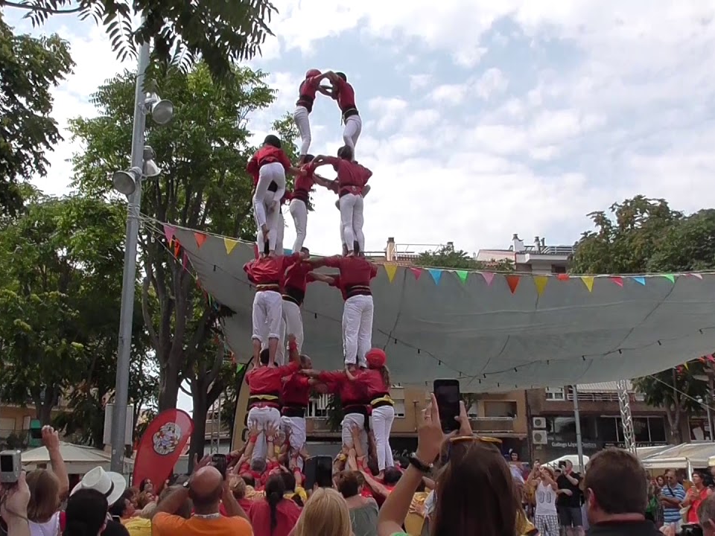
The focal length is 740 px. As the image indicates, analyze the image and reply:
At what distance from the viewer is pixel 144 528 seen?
4.10 m

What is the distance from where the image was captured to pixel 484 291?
1365 cm

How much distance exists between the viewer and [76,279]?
74.5 ft

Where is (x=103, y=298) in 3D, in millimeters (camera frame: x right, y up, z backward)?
(-7343, -892, -21028)

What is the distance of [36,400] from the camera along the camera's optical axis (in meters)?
23.9

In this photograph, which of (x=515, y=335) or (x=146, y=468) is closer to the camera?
(x=146, y=468)

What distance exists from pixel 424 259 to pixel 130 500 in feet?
98.9

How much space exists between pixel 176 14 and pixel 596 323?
1253cm

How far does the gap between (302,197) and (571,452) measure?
32582 millimetres

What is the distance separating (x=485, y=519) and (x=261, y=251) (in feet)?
29.4

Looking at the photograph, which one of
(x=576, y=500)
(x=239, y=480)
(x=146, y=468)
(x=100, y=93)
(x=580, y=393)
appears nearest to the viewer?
(x=239, y=480)

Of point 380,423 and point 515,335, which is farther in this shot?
point 515,335

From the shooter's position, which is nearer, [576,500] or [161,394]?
[576,500]

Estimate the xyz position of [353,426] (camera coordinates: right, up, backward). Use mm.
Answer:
(-57, -2089, -9757)

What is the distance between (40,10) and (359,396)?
7.27 metres

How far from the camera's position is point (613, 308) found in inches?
553

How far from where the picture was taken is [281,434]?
9887 mm

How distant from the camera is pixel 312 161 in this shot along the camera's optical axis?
11.1 m

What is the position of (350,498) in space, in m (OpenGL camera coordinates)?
(-0.04, -1.29, -4.15)

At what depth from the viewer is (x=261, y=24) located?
374 centimetres

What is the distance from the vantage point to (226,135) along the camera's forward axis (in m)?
18.3

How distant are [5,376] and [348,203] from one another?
16625 millimetres

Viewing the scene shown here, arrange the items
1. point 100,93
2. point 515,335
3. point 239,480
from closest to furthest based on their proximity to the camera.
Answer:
point 239,480 < point 515,335 < point 100,93
